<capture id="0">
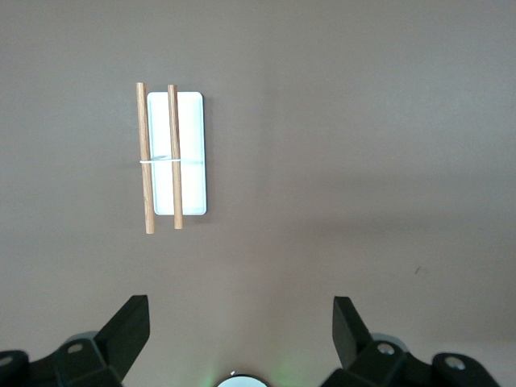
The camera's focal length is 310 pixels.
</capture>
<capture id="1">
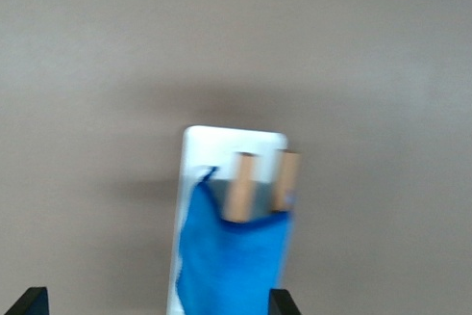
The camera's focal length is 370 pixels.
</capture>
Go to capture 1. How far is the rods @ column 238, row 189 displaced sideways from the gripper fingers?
Should be 5.4 cm right.

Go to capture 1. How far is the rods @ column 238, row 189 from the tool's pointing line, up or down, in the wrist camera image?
Roughly 3.7 cm up.

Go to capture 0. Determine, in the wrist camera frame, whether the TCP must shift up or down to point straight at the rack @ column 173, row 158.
Up from the camera's view.

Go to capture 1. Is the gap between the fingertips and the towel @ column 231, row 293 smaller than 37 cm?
Yes

